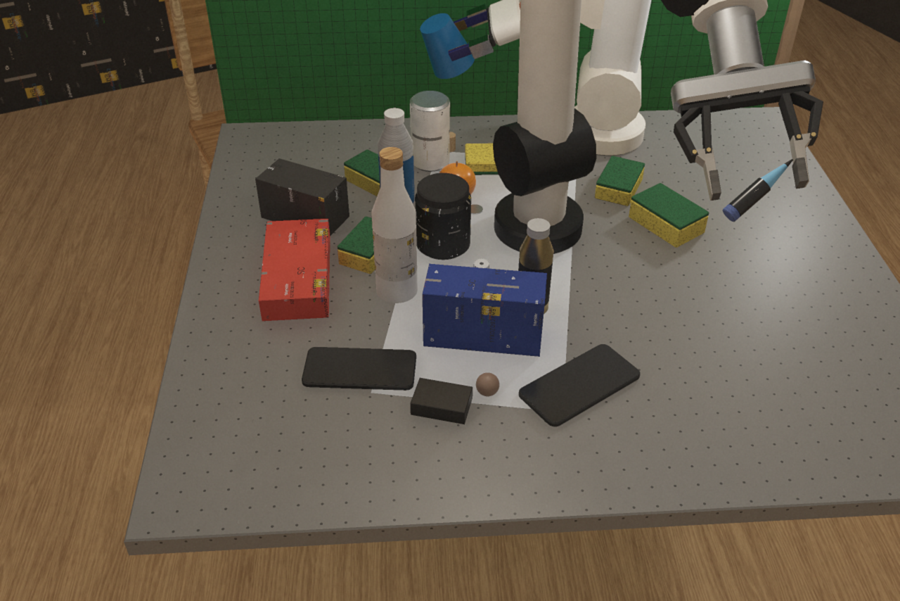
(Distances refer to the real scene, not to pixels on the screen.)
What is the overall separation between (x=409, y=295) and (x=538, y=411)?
27.9 centimetres

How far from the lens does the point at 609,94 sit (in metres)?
1.570

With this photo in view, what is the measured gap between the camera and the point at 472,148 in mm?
1606

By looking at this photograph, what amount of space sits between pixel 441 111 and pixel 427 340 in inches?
17.65

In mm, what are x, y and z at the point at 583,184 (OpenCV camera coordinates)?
(224, -196, 1570)

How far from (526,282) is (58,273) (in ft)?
6.403

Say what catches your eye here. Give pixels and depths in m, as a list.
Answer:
- phone (579,385): 1.203 m
- box (441,400): 1.162 m

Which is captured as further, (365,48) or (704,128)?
(365,48)

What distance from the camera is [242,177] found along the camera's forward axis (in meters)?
1.580

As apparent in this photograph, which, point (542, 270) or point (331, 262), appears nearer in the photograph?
point (542, 270)

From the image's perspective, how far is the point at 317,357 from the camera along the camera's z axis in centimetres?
124.0

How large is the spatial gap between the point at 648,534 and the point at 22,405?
155.0 centimetres

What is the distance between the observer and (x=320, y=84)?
1784 millimetres

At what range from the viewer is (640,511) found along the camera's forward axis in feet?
3.492

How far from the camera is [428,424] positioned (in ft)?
3.816

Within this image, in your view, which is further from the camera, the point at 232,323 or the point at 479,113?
the point at 479,113

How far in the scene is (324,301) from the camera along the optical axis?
1292 millimetres

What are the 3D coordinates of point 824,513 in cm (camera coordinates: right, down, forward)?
(43.5, 24.7, 108.5)
